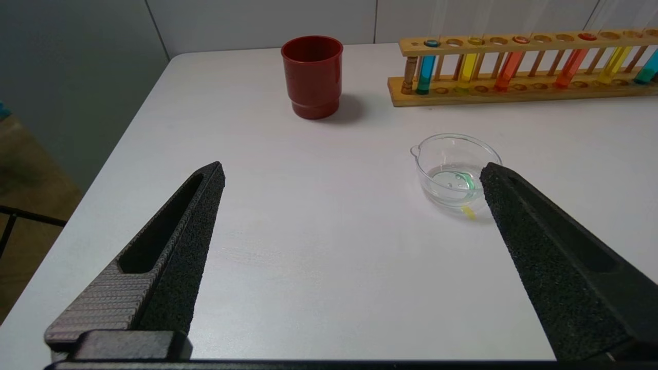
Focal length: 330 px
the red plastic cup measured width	2.9 in
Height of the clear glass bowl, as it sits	0.9 in
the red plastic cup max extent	4.5 in
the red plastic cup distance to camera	16.1 in
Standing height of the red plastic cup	3.4 in
